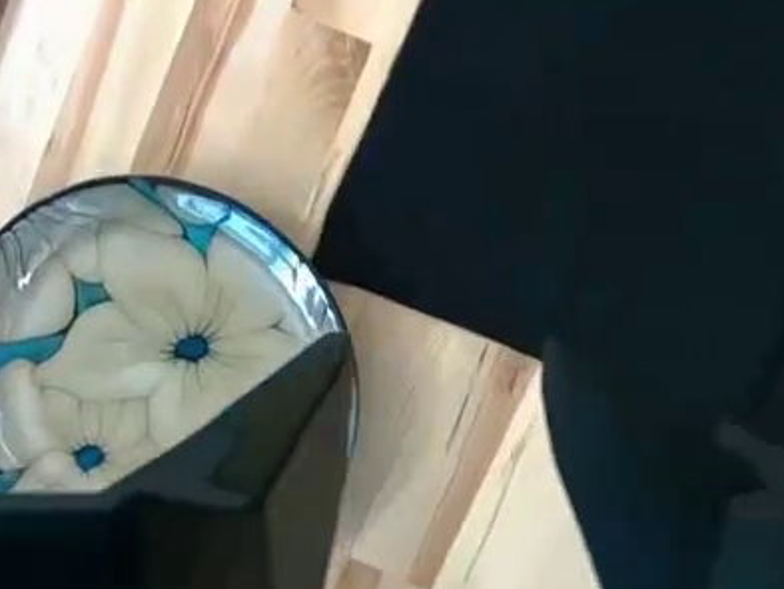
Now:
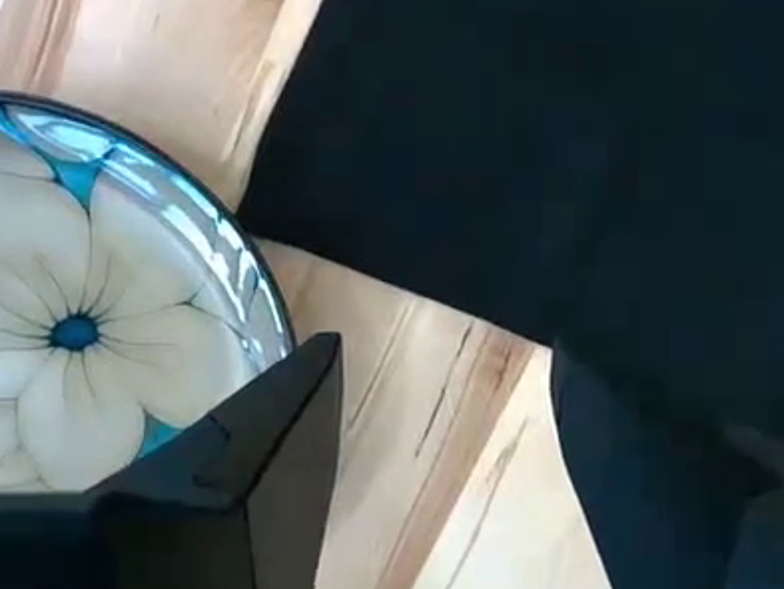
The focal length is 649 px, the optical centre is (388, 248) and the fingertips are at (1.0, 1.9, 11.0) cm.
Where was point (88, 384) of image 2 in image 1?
[200, 387]
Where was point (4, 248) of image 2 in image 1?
[145, 286]
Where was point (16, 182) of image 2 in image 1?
[157, 238]
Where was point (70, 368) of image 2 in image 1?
[187, 375]
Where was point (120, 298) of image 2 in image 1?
[225, 323]
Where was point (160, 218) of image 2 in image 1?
[258, 264]
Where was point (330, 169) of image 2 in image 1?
[382, 227]
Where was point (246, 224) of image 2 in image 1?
[319, 268]
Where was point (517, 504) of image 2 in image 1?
[528, 493]
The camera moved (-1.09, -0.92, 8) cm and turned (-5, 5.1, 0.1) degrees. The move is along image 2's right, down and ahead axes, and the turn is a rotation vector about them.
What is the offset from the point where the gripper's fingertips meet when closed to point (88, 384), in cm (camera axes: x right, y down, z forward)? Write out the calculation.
In image 1: (200, 387)
Lens distortion: small
Corrected for the turn = (200, 387) rotated by (5, -5.1, -0.1) degrees = (139, 332)
Shift in y = 332 - 384 = -52 px
Pixels from centre = 332 - 248 = 84 px
Depth = (focal length * move down - pixels from centre * move ahead) / shift = (649 * (-0.92) - 84 * 8) / (-52) = (-597.08 - 672) / (-52) = -1269.08 / (-52) = 24.4 cm
Right of the camera = (x - centre x) * depth / focal length = (88 - 388) * 24.4 / 649 = -11.3 cm
Down from the camera = (y - centre y) * depth / focal length = (384 - 248) * 24.4 / 649 = 5.1 cm
From the fingertips = (right, down, depth) - fingertips = (-11.3, 5.1, 24.4) - (1.0, 1.9, 11.0) = (-12.3, 3.2, 13.4) cm
Would closing now pinch that exact spot? no
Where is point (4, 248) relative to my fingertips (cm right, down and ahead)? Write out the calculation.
In image 1: (145, 286)
Lens distortion: small
Corrected for the turn = (145, 286) rotated by (5, -5.1, -0.1) degrees = (77, 230)
Shift in x = 77 - 4 = 73 px
Pixels from centre = 77 - 388 = -311 px
Depth = (focal length * move right - pixels from centre * move ahead) / shift = (649 * (-1.09) - (-311) * 8) / 73 = (-707.41 - (-2488)) / 73 = 1780.59 / 73 = 24.4 cm
Right of the camera ≈ -14.6 cm
Down from the camera ≈ 0.0 cm
From the fingertips = (right, down, depth) - fingertips = (-14.6, 0.0, 24.4) - (1.0, 1.9, 11.0) = (-15.6, -1.9, 13.4) cm
Would closing now pinch that exact spot? no
